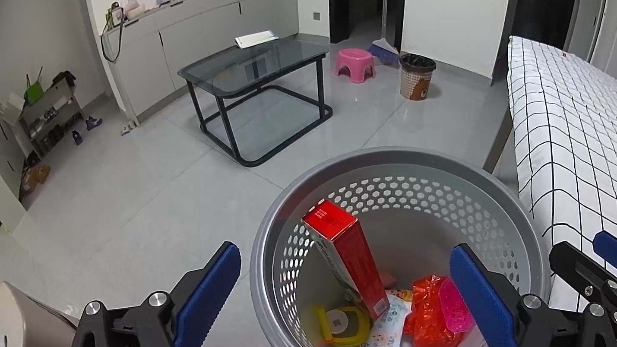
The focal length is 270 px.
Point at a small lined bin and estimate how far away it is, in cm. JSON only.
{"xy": [417, 76], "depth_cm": 165.8}
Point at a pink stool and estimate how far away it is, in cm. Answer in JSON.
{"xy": [354, 61], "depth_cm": 188.4}
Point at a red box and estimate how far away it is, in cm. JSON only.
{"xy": [350, 249], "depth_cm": 25.6}
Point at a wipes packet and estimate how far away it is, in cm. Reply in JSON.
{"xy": [389, 326], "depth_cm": 34.4}
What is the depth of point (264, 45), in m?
1.46
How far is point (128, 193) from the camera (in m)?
1.15
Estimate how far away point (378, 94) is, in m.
1.85
